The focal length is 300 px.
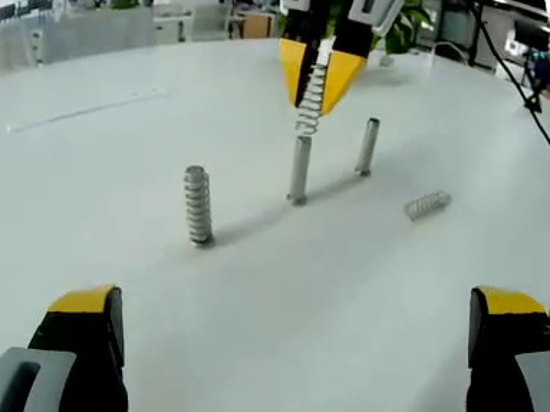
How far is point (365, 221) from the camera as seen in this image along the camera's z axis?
9.43 inches

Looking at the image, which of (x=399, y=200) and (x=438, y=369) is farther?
(x=399, y=200)

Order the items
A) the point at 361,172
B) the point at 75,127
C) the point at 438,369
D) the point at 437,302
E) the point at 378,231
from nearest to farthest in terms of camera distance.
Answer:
the point at 438,369
the point at 437,302
the point at 378,231
the point at 361,172
the point at 75,127

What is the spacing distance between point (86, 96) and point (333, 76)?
18.99 inches

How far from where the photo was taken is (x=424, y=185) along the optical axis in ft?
0.947

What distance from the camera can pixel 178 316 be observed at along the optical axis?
16.0 centimetres

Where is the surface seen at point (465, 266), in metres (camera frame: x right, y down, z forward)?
(0.144, 0.051, 0.197)

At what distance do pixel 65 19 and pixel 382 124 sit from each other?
41.45 inches

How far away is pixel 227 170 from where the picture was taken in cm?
29.0

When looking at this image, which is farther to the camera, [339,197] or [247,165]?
[247,165]

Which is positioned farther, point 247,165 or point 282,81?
point 282,81

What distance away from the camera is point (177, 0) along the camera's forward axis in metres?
3.971

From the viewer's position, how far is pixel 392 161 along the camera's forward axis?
327 mm

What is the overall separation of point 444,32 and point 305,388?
240.46 inches

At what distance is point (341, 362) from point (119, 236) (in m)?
0.170

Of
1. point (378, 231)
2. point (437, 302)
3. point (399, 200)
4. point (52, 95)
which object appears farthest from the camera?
point (52, 95)

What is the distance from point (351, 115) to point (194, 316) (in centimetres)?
37.9

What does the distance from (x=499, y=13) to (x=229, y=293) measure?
6.450 m

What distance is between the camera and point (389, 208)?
0.253 m

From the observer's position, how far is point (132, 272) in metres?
0.181

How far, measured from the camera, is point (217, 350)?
5.75 inches

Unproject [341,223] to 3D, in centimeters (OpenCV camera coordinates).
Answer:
(5.2, 1.4, 23.6)

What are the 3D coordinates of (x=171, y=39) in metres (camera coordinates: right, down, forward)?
(-1.059, -1.615, 2.571)
